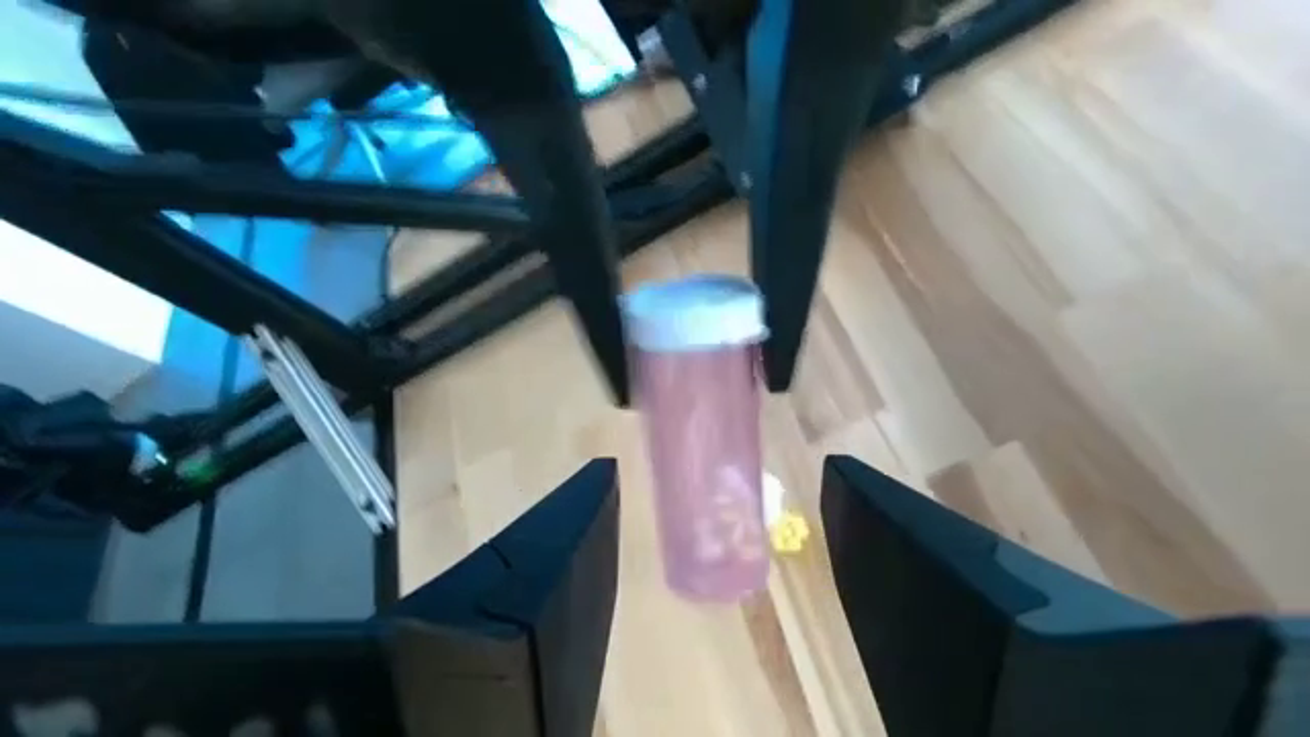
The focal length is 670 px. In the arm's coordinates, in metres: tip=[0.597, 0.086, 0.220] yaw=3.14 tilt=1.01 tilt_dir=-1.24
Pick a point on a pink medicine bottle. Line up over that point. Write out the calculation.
Pink medicine bottle: pixel (701, 461)
Where the gripper would land: (940, 664)
Offset right in the picture ~ -0.010 m
Offset up in the picture ~ 0.009 m
Picture right, in the arm's axes = (cos(yaw), sin(yaw)) = (cos(3.14), sin(3.14)) = (-1.000, 0.002)
Picture up, in the arm's axes = (-sin(yaw), cos(yaw)) = (-0.002, -1.000)
Move = offset right * picture right + offset up * picture up = -0.010 * (-1.000, 0.002) + 0.009 * (-0.002, -1.000) = (0.010, -0.009) m
Target = tip + move = (0.597, 0.086) + (0.010, -0.009) = (0.607, 0.077) m
Distance to move = sqrt(0.010**2 + (-0.009)**2) = 0.013 m
Already lined up (within 0.02 m)? 0.013 < 0.02, so yes
